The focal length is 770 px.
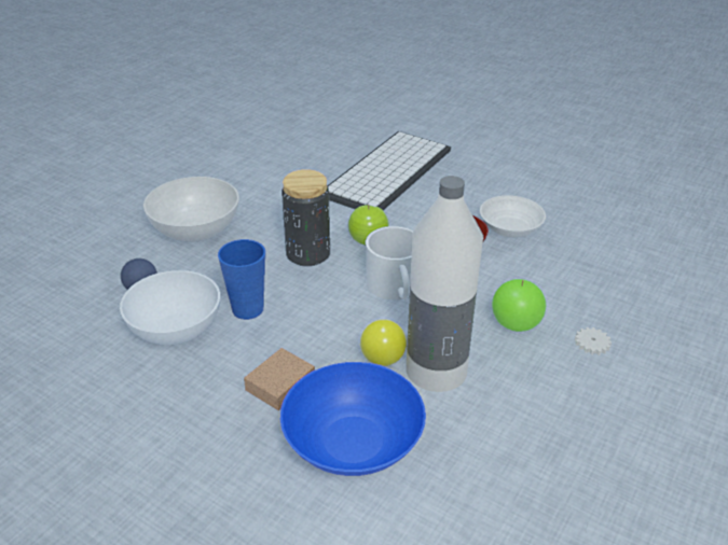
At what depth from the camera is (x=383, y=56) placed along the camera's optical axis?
2.037 meters

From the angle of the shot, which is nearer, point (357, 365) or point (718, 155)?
point (357, 365)

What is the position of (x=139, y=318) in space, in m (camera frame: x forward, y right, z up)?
(1.168, -0.336, -0.069)

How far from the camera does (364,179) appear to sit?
1496mm

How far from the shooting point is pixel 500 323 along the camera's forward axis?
1.156 meters

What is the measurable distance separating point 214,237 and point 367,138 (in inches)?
18.32

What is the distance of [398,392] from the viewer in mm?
1023

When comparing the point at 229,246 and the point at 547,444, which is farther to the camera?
the point at 229,246

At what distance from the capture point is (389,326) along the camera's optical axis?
3.545 ft

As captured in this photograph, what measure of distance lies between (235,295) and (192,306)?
87mm

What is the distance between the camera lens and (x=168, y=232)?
1302 mm

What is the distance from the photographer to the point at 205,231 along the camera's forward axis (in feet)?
4.278

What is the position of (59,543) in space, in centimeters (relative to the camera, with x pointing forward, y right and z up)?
(88.6, -34.3, -30.6)

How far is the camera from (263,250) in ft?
3.772

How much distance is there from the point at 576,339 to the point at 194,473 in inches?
22.79

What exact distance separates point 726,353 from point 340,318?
577 millimetres

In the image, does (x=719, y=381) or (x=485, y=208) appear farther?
(x=485, y=208)
